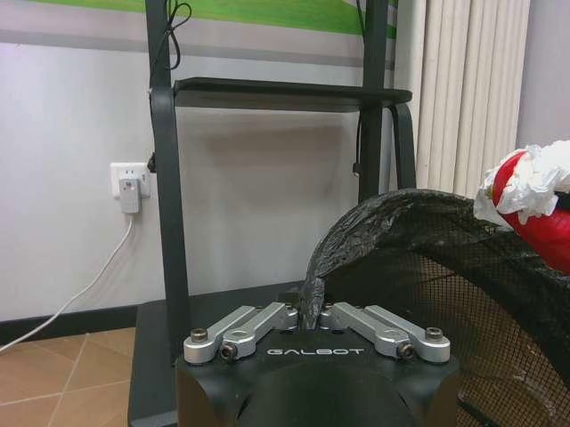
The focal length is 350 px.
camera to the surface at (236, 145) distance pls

929 millimeters

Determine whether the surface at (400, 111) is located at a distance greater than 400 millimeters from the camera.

Yes

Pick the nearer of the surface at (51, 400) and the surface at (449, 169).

The surface at (51, 400)

